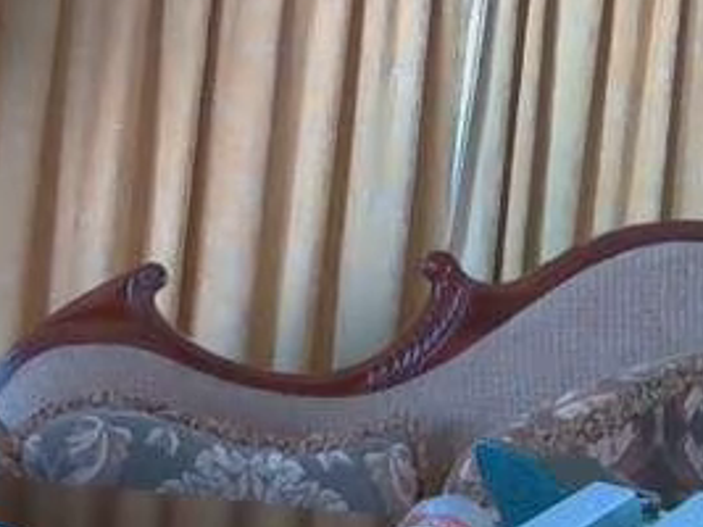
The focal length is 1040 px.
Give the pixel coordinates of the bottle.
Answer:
(454, 517)

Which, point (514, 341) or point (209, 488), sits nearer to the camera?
point (209, 488)

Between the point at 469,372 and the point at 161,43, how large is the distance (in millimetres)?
1096

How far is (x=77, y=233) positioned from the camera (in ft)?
8.204

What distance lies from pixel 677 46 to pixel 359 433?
1.438m

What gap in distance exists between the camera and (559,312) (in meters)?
2.102

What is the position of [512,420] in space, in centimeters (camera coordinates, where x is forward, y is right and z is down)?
(199.2, 28.6, 28.6)

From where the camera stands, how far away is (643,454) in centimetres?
185.4

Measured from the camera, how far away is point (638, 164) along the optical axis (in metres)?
2.730

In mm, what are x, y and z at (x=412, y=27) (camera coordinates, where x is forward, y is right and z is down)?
(2563, 142, -575)

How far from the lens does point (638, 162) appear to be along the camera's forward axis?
2.730 meters

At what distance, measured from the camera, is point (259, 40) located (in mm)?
2517

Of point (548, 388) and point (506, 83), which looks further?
point (506, 83)

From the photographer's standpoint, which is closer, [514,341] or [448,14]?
[514,341]

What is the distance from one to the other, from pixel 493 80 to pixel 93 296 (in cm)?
117.6

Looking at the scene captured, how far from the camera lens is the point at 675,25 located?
2720 millimetres

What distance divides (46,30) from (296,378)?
1093mm

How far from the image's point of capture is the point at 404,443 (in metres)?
1.875
